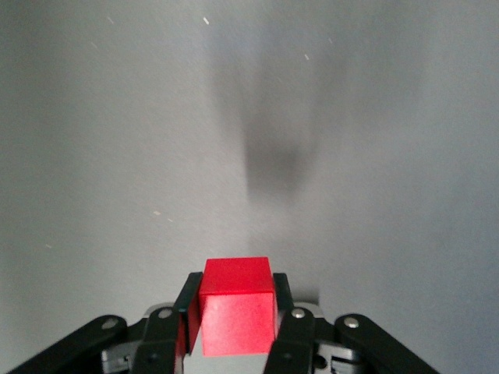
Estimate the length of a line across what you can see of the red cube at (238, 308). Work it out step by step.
True size ≈ 4.5 cm
Edges: (236, 258), (240, 355)
Size in pixels = sqrt((240 - 236)^2 + (355 - 258)^2) = 97 px
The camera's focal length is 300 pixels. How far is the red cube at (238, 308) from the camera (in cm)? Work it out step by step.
Depth = focal length * true size / size in pixels = 300 * 4.5 / 97 = 13.9 cm
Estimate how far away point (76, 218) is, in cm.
25.0
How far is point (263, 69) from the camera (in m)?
0.206
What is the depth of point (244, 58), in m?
0.204
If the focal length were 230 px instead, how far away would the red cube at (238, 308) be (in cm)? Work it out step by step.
Depth = focal length * true size / size in pixels = 230 * 4.5 / 97 = 10.7 cm
